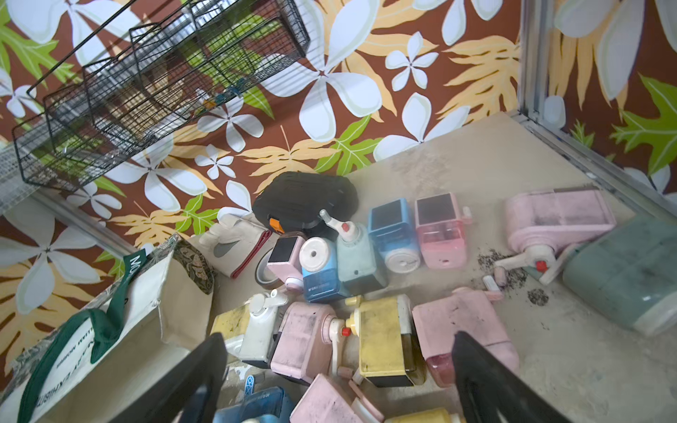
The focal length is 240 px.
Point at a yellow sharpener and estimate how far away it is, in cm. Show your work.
Position in the image: (382, 322)
Endpoints: (359, 347), (415, 334)
Span in pixels = √((415 - 359)² + (347 - 334)²) = 57 px
Real span ≈ 6.3 cm
Depth = focal length × real span / span in pixels = 240 × 6.3 / 57 = 26.5 cm
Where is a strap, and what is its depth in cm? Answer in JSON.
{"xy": [107, 322], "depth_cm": 32.6}
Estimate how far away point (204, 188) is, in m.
0.653
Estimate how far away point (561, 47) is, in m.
0.401
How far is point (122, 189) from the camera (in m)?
0.655
